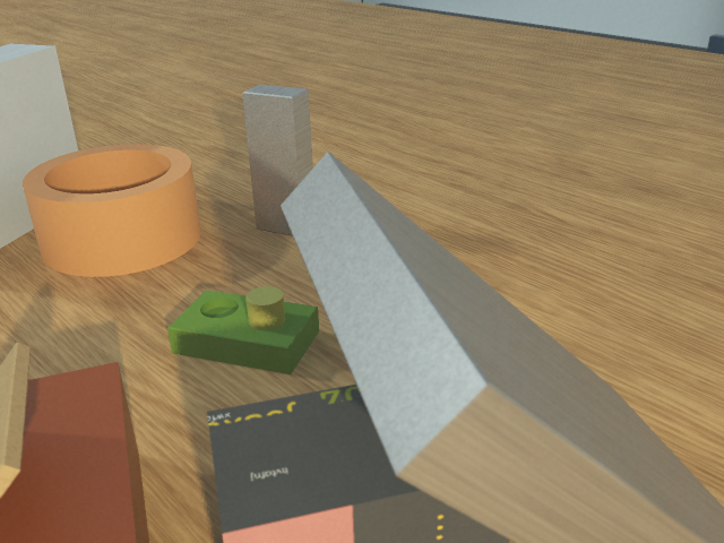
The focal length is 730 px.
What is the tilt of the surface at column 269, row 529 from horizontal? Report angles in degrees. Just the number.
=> 89
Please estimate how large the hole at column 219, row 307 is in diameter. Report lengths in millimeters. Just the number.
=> 19
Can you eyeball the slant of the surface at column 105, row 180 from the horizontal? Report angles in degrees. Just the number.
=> 90
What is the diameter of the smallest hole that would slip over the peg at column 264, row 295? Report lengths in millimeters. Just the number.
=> 18
